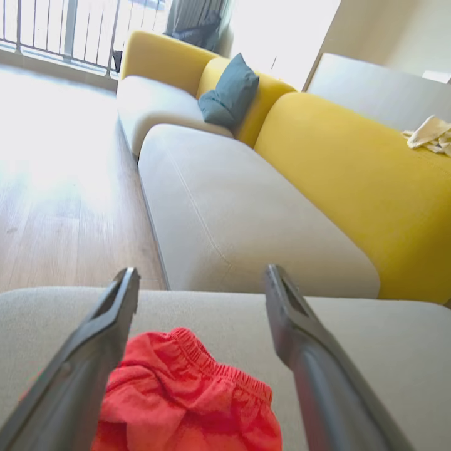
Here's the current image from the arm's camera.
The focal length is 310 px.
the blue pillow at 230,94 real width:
33 cm
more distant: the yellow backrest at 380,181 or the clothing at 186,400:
The yellow backrest
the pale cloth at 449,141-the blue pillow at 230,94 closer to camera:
The pale cloth
